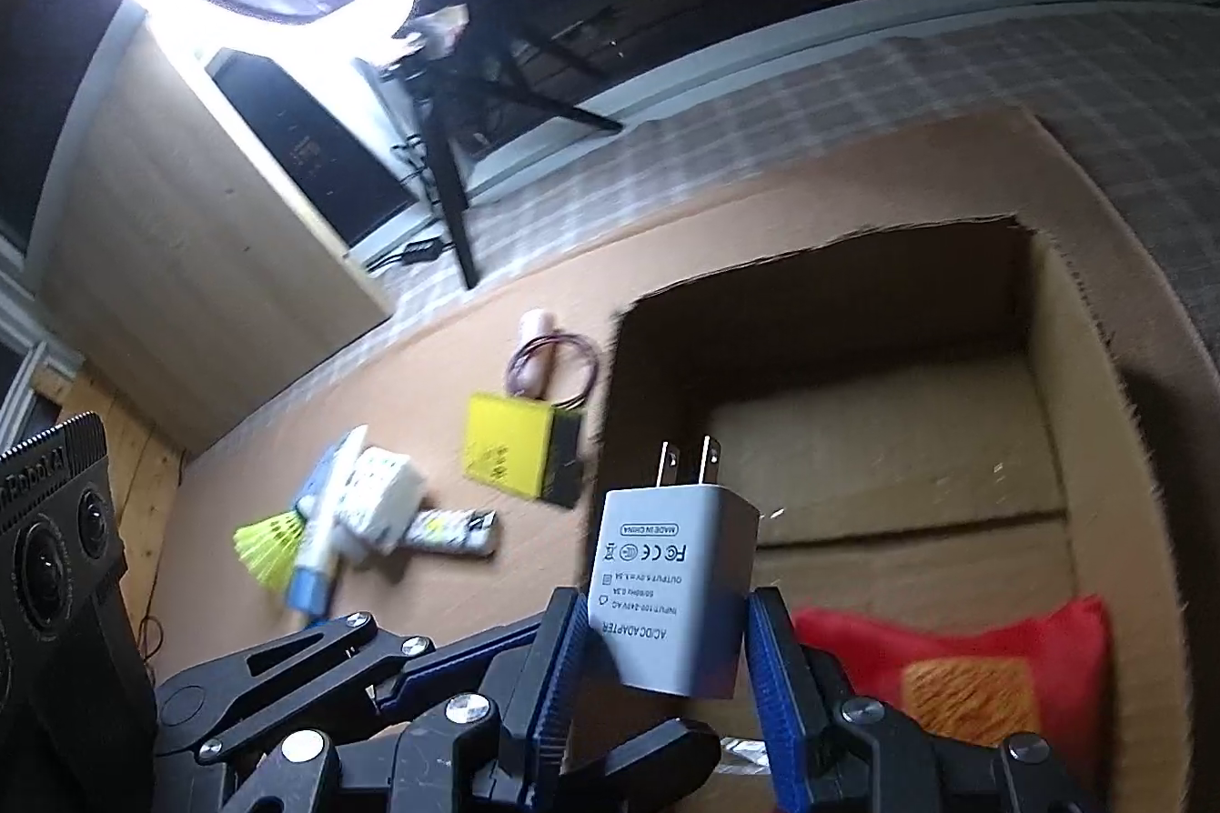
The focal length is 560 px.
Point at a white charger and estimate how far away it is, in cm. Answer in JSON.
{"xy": [672, 588], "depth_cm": 11.6}
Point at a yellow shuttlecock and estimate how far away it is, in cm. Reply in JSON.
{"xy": [267, 552], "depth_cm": 34.7}
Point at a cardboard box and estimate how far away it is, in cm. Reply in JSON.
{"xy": [1053, 411], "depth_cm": 17.4}
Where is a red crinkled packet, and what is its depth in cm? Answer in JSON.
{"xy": [980, 675], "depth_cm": 12.1}
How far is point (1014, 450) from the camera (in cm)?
18.2
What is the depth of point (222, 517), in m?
0.519
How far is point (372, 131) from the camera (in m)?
0.399
